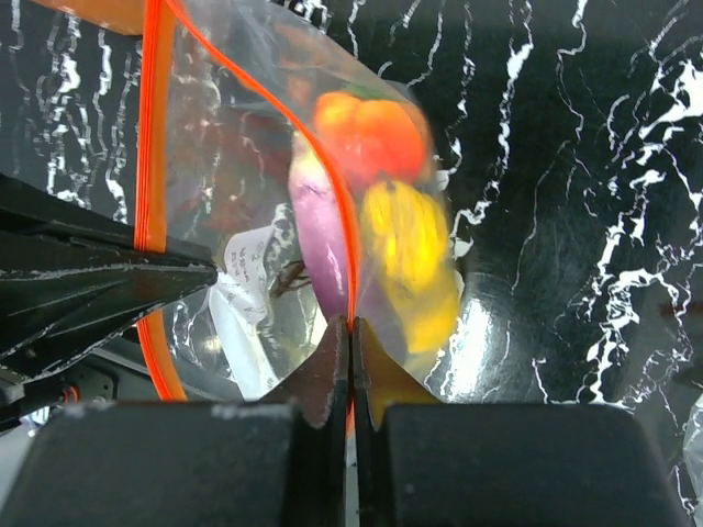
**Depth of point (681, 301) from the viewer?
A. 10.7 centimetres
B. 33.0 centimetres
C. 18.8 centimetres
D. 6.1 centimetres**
B

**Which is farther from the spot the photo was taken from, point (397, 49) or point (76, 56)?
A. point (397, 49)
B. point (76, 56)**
B

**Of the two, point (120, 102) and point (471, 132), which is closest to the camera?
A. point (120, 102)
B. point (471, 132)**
B

